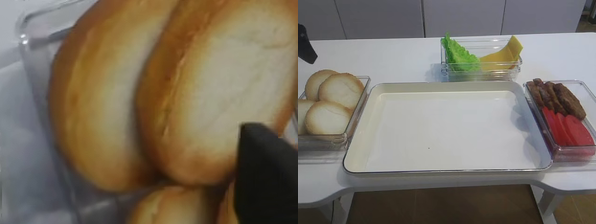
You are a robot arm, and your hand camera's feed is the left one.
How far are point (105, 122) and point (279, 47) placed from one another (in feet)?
0.273

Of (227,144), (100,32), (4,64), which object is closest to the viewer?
(100,32)

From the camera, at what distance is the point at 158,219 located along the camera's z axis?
205mm

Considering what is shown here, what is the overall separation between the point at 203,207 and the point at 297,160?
12.3 cm

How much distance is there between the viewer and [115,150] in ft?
0.661

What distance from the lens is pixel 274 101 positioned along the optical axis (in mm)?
234

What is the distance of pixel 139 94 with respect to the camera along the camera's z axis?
0.195 metres

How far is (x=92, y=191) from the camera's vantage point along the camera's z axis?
256 mm

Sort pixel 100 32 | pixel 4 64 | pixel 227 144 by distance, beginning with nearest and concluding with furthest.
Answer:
pixel 100 32 → pixel 227 144 → pixel 4 64

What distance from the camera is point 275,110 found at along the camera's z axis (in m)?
0.236

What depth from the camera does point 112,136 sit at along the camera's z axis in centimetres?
19.8

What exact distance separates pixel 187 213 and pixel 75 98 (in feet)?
0.226

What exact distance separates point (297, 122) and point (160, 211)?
0.097 m

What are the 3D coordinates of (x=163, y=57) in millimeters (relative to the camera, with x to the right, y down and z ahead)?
(5, -20, 189)

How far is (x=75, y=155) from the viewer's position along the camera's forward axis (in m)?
0.194

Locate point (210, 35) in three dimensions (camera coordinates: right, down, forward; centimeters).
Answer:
(2.3, -2.8, 19.1)

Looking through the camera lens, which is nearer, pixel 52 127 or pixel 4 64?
pixel 52 127

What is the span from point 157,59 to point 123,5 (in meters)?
0.023

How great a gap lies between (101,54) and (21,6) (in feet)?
0.282

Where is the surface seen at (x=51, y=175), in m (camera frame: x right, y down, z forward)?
(-0.048, 0.031, 0.255)

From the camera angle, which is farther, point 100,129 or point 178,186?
point 178,186

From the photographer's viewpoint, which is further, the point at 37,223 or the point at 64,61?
the point at 37,223

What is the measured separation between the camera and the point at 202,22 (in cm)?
18.7
